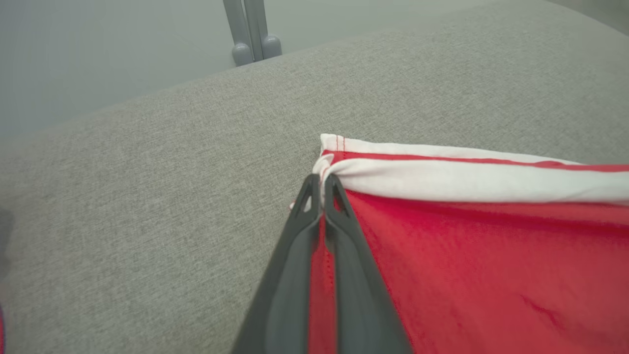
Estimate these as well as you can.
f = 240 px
### The grey metal post seen at column 251, row 29 is how far from point column 334, row 137 (mm)? Answer in a sentence.
Measured point to point, point column 334, row 137 and the grey metal post seen at column 251, row 29 are 437mm apart.

### Depth ordering question: point column 334, row 137 in front of point column 174, row 52 relative to the camera?
Yes

### How much farther away does the grey metal post seen at column 251, row 29 sit than point column 281, row 207 (mm)? Answer in a sentence.
Taking point column 281, row 207 as the reference, the grey metal post seen at column 251, row 29 is farther away by 342mm.

### How far is point column 84, row 290 from me, looking through this camera (mm)? Tell me briefly.
The depth at point column 84, row 290 is 120mm.

### Distance of point column 161, row 22 from the lens (mm)? Answer in a sentence.
Judging by eye, point column 161, row 22 is 408mm from the camera.

### Estimate the distance that separates point column 84, row 290 and point column 174, row 52. In mm, please. Answer in a sentence.
The real-world distance between point column 84, row 290 and point column 174, row 52 is approximately 462mm.

### Can you tell how far point column 147, row 68 is from the camera (mm)? Tell me briefly.
The depth at point column 147, row 68 is 450mm.

### Please tell me the depth of point column 218, row 326 as seen from the camera. In mm, please. Answer in a sentence.
From the viewpoint of this photo, point column 218, row 326 is 113mm away.

